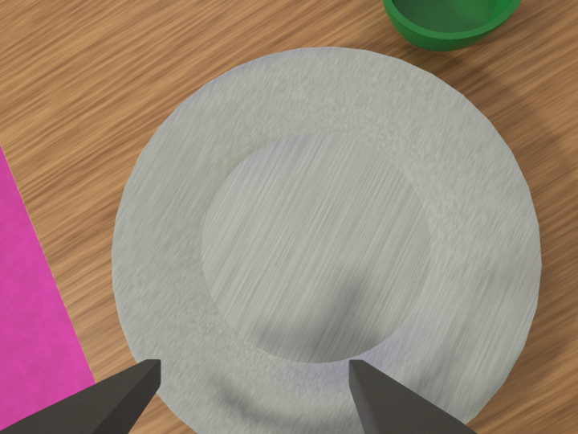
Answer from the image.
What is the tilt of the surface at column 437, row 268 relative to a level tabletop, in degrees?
21 deg.
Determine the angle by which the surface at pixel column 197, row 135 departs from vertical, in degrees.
77 deg.
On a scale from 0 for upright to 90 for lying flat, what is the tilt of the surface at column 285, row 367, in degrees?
69 deg.
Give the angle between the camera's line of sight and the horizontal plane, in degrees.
76 deg.
